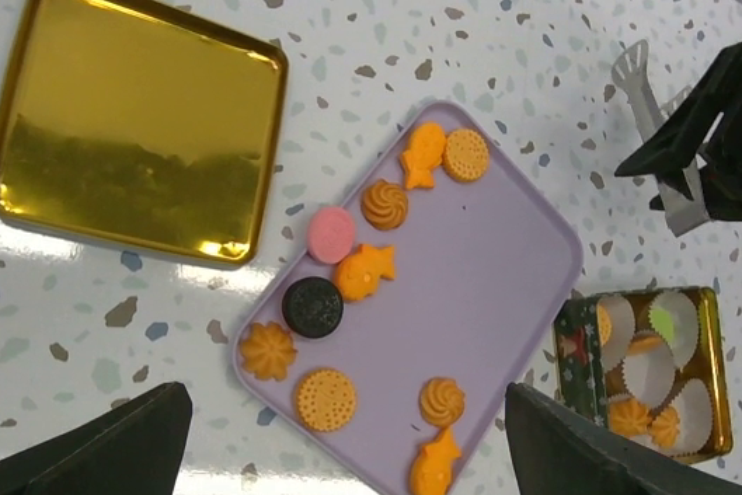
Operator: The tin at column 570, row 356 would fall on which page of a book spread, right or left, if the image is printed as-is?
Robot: right
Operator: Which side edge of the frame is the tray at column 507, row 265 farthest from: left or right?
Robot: left
